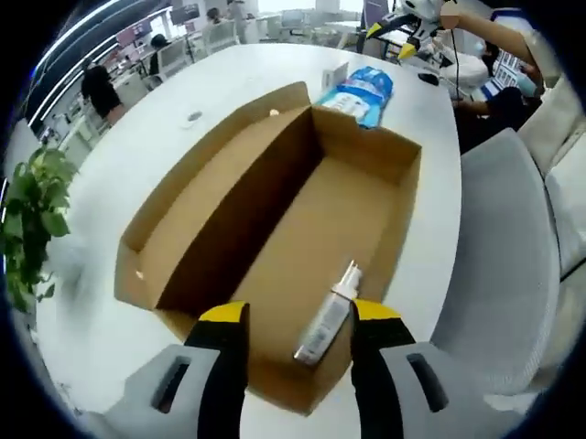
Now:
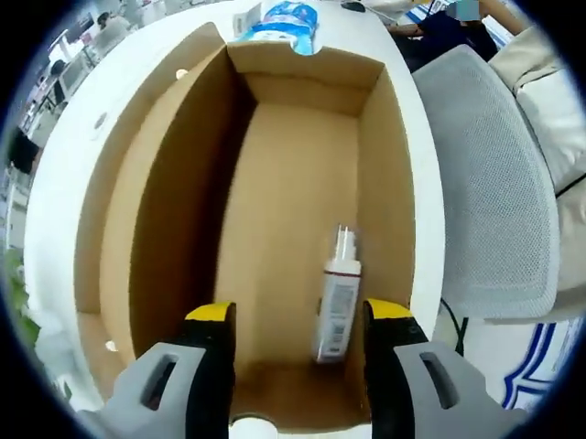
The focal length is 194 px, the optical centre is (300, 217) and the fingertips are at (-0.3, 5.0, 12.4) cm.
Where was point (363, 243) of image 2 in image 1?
[365, 279]
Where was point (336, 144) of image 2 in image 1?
[373, 204]
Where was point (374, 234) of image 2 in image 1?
[374, 274]
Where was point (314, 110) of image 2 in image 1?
[364, 173]
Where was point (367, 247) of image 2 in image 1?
[367, 283]
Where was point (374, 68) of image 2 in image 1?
[413, 149]
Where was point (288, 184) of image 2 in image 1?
[328, 223]
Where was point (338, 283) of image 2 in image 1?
[336, 302]
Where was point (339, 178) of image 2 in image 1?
[366, 229]
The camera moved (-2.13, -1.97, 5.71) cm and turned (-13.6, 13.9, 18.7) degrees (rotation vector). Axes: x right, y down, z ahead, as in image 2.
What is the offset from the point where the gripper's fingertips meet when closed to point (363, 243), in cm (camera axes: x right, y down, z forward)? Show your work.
Match in image 1: (365, 279)
Lens distortion: too large to triangulate
Estimated depth ≈ 15.9 cm
Right of the camera ≈ 5.4 cm
Down from the camera ≈ 2.2 cm
From the fingertips = (right, down, depth) - fingertips = (5.4, 2.2, 15.9) - (-0.3, 5.0, 12.4) = (5.7, -2.8, 3.5) cm
If I closed now, would that point be between the fingertips? no
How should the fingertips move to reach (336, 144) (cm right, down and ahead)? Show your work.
Match in image 1: (373, 204)
Lens distortion: small
Corrected for the turn = (373, 204) rotated by (13.6, -13.9, -18.7) degrees = (311, 143)
Shift in x = 311 - 336 = -25 px
Pixels from centre = 311 - 300 = 11 px
Depth = (focal length × move right - pixels from centre × move ahead) / shift = (194 × (-2.13) - 11 × 5.71) / (-25) = (-413.22 - 62.81) / (-25) = -476.03 / (-25) = 19.0 cm
Right of the camera ≈ 3.8 cm
Down from the camera ≈ -7.6 cm
From the fingertips = (right, down, depth) - fingertips = (3.8, -7.6, 19.0) - (-0.3, 5.0, 12.4) = (4.1, -12.6, 6.6) cm
If I closed now, would that point be between the fingertips? no
